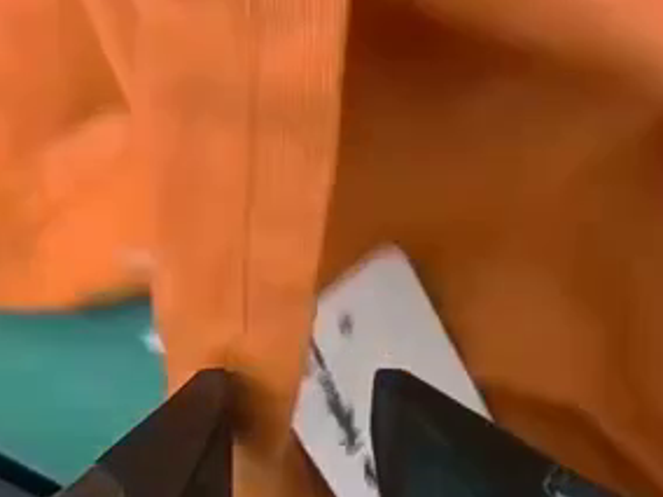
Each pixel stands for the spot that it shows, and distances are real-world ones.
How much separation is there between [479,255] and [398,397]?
60 millimetres

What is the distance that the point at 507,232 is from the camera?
149mm

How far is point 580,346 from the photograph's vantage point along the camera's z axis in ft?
0.49

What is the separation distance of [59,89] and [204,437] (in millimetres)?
121

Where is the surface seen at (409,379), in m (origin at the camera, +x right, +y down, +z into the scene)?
(0.010, 0.017, 0.102)

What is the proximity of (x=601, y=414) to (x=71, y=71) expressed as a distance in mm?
134

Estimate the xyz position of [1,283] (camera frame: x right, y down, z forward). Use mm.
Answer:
(-83, 9, 180)

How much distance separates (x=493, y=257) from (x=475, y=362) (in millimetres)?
21

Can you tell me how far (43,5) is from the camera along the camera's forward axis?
0.557ft

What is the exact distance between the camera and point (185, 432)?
8.0 cm

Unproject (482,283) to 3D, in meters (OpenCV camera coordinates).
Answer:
(0.028, 0.007, 0.150)

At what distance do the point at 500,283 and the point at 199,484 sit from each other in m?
0.09

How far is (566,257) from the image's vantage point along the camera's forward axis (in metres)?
0.15

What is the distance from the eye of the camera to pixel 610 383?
14.7cm

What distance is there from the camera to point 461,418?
8.9 cm

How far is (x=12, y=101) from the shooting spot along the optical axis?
175 mm

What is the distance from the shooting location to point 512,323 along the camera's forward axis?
151 mm
